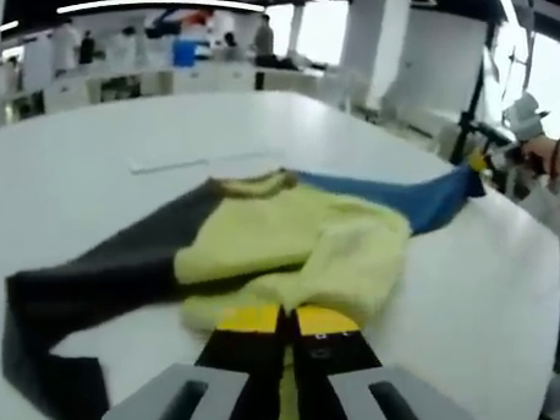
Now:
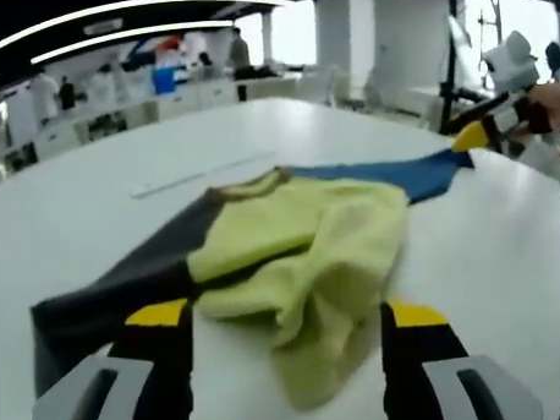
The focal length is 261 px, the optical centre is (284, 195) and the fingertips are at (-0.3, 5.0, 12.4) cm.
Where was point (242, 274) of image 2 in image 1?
[231, 285]
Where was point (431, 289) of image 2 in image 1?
[417, 331]
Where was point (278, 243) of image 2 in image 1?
[272, 256]
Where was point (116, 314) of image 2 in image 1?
[90, 301]
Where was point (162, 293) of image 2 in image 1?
[142, 289]
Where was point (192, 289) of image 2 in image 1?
[175, 291]
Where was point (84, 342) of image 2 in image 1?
[55, 325]
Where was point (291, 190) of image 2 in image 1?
[295, 197]
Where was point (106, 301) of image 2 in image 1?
[83, 286]
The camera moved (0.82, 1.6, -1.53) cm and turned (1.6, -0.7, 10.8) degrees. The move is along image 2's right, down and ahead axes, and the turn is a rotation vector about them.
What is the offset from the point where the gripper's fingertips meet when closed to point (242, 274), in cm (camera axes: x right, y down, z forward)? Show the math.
In image 1: (231, 285)
Lens distortion: small
With the camera's turn undone = (231, 285) rotated by (-1.6, 0.7, -10.8) degrees = (252, 301)
Parallax in y = 301 − 274 = 27 px
Pixels from centre = 301 − 195 = 106 px
Depth = (focal length × move down − pixels from centre × move ahead) / parallax = (261 × 1.6 − 106 × (-1.53)) / 27 = (417.6 − (-162.18)) / 27 = 579.78 / 27 = 21.5 cm
Right of the camera ≈ -3.6 cm
Down from the camera ≈ 6.9 cm
Offset = (right, down, depth) − fingertips = (-3.6, 6.9, 21.5) − (-0.3, 5.0, 12.4) = (-3.3, 1.9, 9.1) cm
If I closed now, would that point be between the fingertips? no
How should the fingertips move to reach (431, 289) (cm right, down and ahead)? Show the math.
In image 1: (417, 331)
Lens distortion: too large to triangulate
Depth by eye ≈ 20.1 cm
Right of the camera ≈ 13.5 cm
Down from the camera ≈ 8.7 cm
Offset = (right, down, depth) − fingertips = (13.5, 8.7, 20.1) − (-0.3, 5.0, 12.4) = (13.8, 3.7, 7.7) cm
If I closed now, would that point be between the fingertips? no
